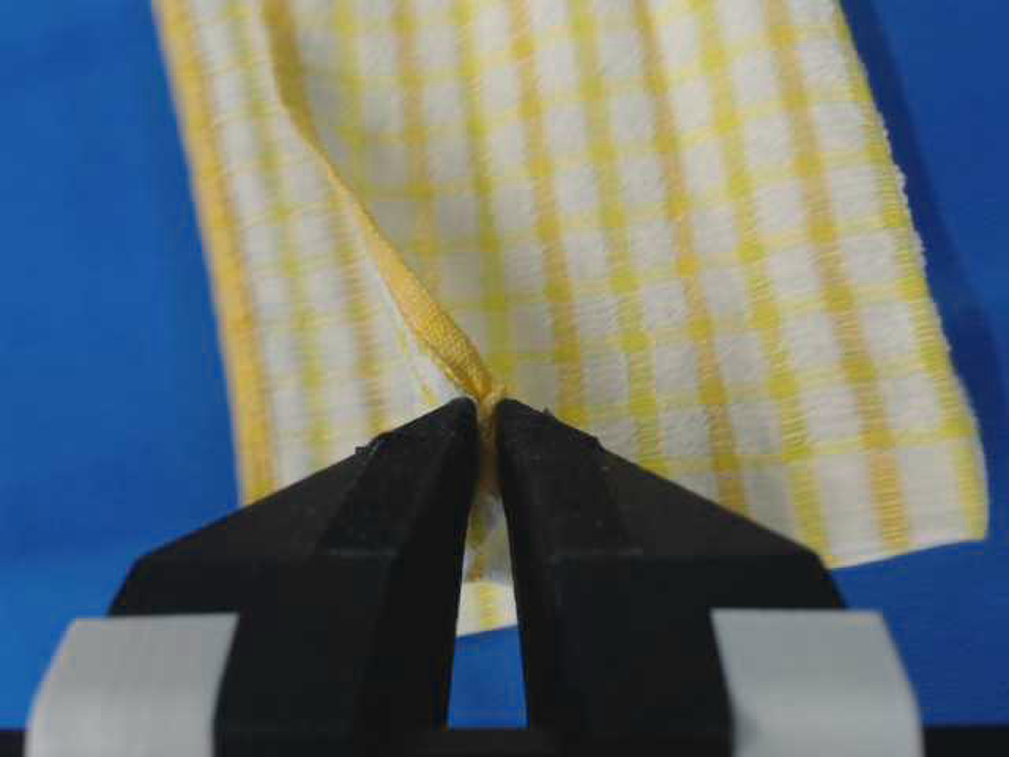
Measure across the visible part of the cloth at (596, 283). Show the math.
Actual size ≈ 14.6 cm
Endpoints: (215, 283), (924, 283)
Size in pixels = 924 − 215 = 709 px
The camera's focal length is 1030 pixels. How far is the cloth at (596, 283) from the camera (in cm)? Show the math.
Depth = focal length × actual size ÷ size in pixels = 1030 × 14.6 ÷ 709 = 21.2 cm
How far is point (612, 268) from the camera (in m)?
0.21
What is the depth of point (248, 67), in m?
0.23
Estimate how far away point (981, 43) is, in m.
0.20
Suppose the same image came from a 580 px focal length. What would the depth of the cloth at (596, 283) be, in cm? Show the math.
Depth = focal length × actual size ÷ size in pixels = 580 × 14.6 ÷ 709 = 11.9 cm
